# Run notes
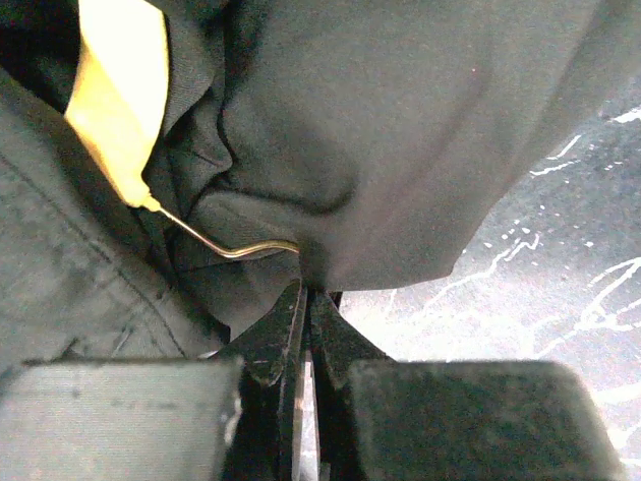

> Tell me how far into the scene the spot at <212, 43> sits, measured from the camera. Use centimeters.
The image puts the spot at <212, 43> at a depth of 12.1 cm.
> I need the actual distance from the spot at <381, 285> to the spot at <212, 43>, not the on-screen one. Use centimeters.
From the spot at <381, 285> to the spot at <212, 43> it is 11.0 cm.
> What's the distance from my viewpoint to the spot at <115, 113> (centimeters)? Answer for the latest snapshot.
The distance between the lens and the spot at <115, 113> is 10.9 cm.
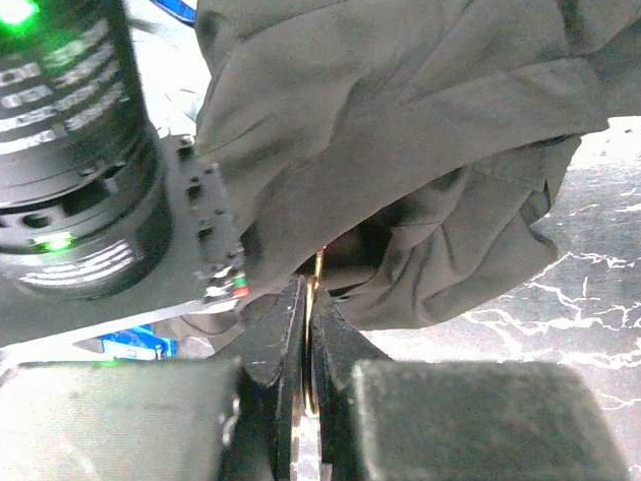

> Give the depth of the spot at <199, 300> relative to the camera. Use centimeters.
The spot at <199, 300> lies at roughly 13.5 cm from the camera.
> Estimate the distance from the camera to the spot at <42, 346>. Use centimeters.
From the lens, the spot at <42, 346> is about 12.4 cm away.
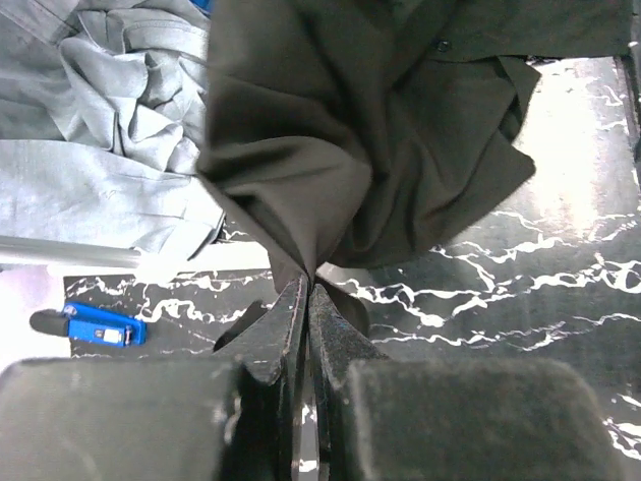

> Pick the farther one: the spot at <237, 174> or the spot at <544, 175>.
Depth comparison of the spot at <237, 174> and the spot at <544, 175>: the farther is the spot at <544, 175>.
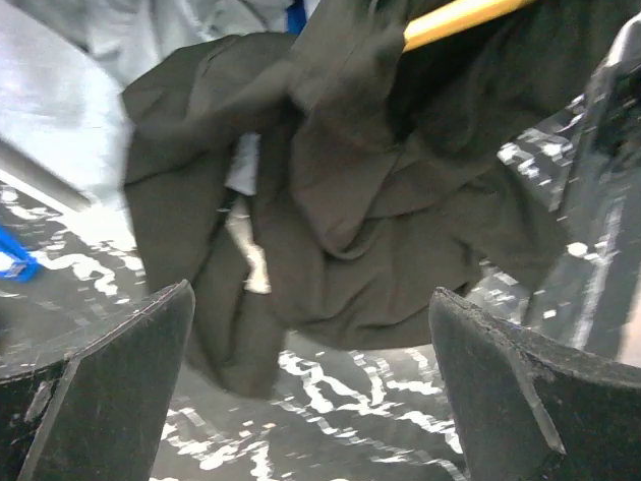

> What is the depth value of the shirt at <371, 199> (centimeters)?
In this image, the depth of the shirt at <371, 199> is roughly 39.3 cm.
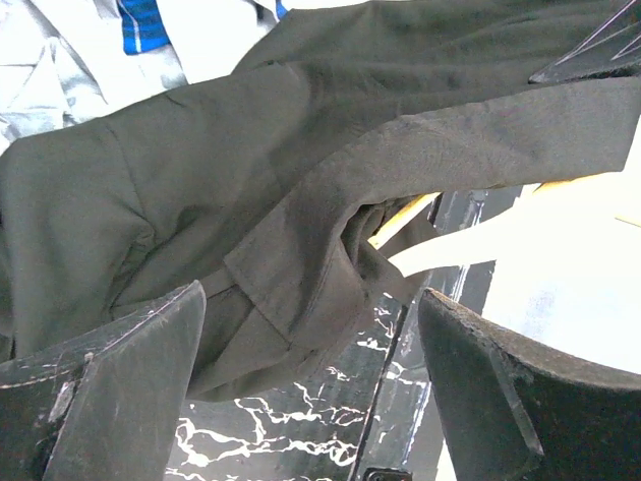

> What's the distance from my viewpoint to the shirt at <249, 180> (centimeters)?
The distance from the camera to the shirt at <249, 180> is 32.7 cm.
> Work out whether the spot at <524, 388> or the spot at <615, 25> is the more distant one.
Of the spot at <524, 388> and the spot at <615, 25>, the one farther from the camera is the spot at <615, 25>.
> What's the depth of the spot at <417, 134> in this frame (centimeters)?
The distance from the camera to the spot at <417, 134> is 16.4 cm.
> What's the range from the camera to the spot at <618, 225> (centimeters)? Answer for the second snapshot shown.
The distance between the camera and the spot at <618, 225> comes out to 30.2 cm.
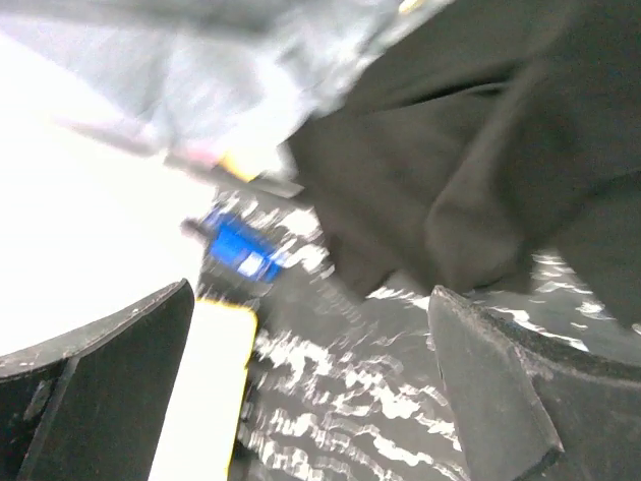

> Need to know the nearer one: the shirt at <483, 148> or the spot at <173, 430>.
Of the shirt at <483, 148> and the spot at <173, 430>, the shallower in depth is the shirt at <483, 148>.
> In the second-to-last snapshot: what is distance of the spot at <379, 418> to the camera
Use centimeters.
The image puts the spot at <379, 418> at a depth of 48.6 cm.
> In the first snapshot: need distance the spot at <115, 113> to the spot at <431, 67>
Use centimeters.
Going straight from the spot at <115, 113> to the spot at <431, 67> covers 9.6 cm.
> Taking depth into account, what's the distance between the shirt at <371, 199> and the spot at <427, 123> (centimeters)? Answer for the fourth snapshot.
The Euclidean distance from the shirt at <371, 199> to the spot at <427, 123> measures 9.3 cm.
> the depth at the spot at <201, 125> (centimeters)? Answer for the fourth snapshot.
The spot at <201, 125> has a depth from the camera of 26.8 cm.
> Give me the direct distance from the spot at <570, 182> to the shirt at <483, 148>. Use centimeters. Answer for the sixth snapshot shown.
The shirt at <483, 148> lies at a distance from the spot at <570, 182> of about 8.0 cm.
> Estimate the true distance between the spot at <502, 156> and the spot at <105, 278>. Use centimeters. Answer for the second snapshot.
The spot at <502, 156> and the spot at <105, 278> sit about 28.9 cm from each other.
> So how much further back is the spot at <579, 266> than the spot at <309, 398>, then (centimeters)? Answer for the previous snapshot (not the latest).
The depth of the spot at <579, 266> exceeds that of the spot at <309, 398> by 18.0 cm.
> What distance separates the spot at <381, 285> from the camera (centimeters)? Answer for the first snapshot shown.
The distance between the camera and the spot at <381, 285> comes out to 16.9 cm.
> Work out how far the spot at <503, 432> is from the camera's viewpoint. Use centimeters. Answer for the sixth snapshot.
The spot at <503, 432> is at a depth of 9.0 cm.
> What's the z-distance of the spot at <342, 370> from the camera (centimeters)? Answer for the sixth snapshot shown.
The estimated depth of the spot at <342, 370> from the camera is 48.9 cm.
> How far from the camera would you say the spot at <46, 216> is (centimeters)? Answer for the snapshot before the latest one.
Along the camera's viewing axis, the spot at <46, 216> is 26.0 cm out.
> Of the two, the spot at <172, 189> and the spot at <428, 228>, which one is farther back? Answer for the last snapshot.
Measured from the camera, the farther of the spot at <172, 189> and the spot at <428, 228> is the spot at <172, 189>.
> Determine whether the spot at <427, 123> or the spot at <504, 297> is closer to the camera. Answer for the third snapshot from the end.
In the depth comparison of the spot at <427, 123> and the spot at <504, 297>, the closer one is the spot at <427, 123>.
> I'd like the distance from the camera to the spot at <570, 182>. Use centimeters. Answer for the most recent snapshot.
From the lens, the spot at <570, 182> is about 34.5 cm away.
